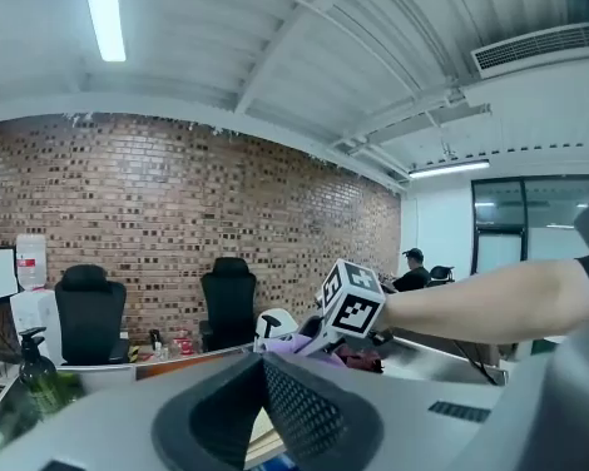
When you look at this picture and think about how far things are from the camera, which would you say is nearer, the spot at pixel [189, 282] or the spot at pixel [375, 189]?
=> the spot at pixel [189, 282]
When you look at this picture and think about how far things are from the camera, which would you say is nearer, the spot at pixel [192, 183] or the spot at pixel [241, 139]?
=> the spot at pixel [192, 183]
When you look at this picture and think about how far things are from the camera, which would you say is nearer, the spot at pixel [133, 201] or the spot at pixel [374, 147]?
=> the spot at pixel [133, 201]
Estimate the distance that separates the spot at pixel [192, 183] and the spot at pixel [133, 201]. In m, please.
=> 0.66 metres
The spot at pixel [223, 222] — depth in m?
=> 2.07 metres
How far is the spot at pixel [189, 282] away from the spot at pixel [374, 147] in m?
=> 3.81 metres
